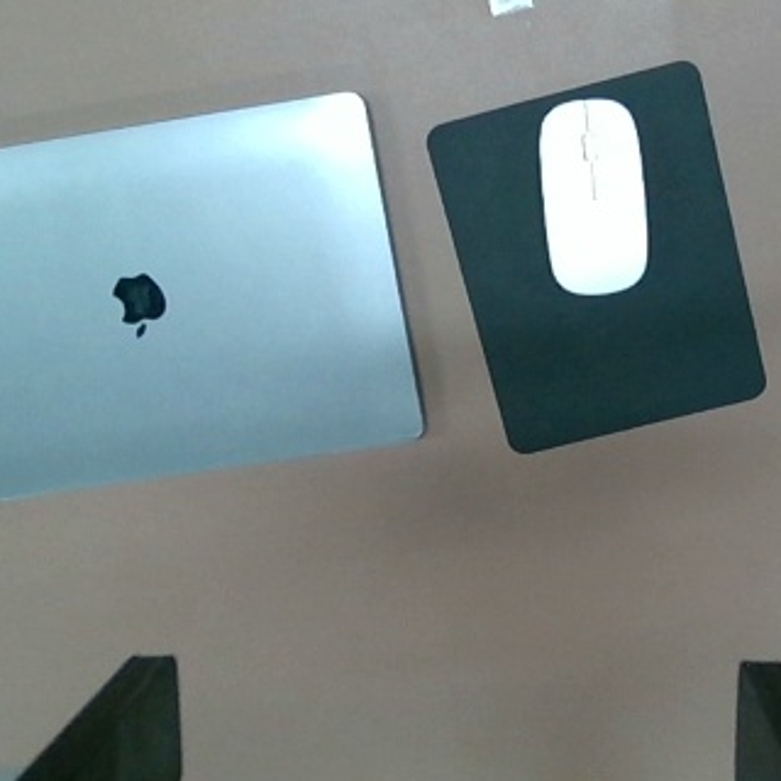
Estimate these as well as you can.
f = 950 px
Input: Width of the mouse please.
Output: around 2.4 inches
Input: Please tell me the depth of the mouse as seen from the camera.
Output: around 21.9 inches
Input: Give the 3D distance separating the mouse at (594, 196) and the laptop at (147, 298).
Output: around 10.7 inches
